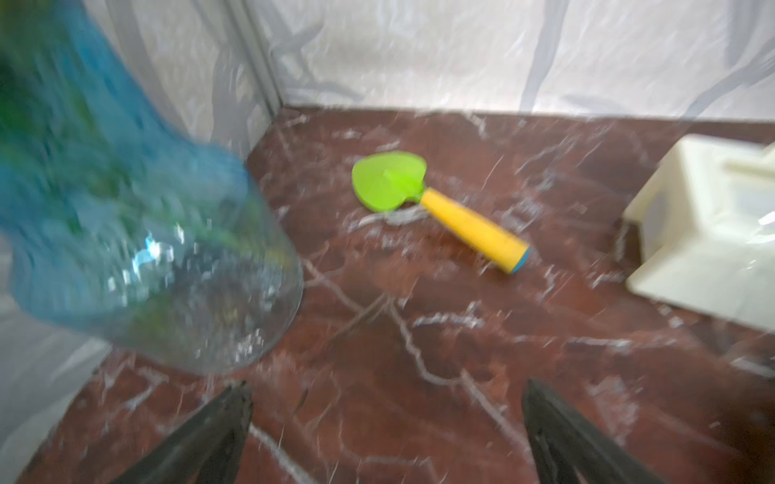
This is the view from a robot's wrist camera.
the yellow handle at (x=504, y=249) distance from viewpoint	8.8in
